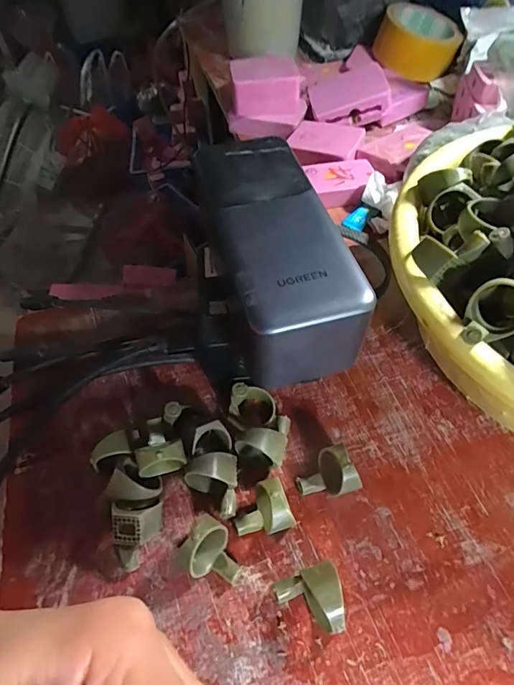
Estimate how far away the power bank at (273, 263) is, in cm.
21.4
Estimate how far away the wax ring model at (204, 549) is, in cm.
19.5
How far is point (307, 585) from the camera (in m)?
0.18
